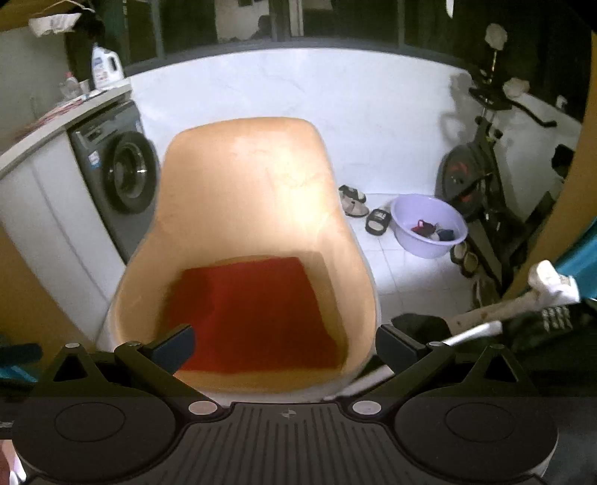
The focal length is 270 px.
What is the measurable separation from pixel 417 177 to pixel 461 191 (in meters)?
0.375

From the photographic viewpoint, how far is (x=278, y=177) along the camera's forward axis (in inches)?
22.46

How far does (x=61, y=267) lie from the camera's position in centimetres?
79.8

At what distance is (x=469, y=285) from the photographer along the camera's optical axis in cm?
111.4

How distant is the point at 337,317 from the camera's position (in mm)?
499

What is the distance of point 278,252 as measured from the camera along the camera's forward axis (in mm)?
615

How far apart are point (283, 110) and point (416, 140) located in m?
0.799

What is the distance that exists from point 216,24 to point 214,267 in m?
1.398

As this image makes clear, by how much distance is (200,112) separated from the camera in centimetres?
130.9

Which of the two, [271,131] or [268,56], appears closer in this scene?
[271,131]

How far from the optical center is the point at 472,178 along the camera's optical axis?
1147 mm

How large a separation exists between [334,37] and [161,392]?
163.8 centimetres

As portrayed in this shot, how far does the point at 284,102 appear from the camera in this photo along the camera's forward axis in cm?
130.1

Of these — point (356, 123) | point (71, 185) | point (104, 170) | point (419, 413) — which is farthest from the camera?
point (356, 123)

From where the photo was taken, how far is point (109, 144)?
1.038 m

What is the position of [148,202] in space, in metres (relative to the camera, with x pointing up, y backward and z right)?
(0.311, -1.406, -0.772)

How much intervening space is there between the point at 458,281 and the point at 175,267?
47.63 inches

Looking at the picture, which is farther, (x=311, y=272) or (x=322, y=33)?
(x=322, y=33)

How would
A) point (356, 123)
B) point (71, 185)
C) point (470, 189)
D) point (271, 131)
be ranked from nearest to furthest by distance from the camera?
point (271, 131), point (71, 185), point (470, 189), point (356, 123)

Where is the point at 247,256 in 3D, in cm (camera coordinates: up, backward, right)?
(0.3, -62.6, -8.8)

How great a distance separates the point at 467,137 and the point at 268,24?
1349 mm

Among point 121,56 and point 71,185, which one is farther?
point 121,56

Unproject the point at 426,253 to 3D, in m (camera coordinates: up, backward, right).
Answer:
(0.021, -1.223, 0.677)
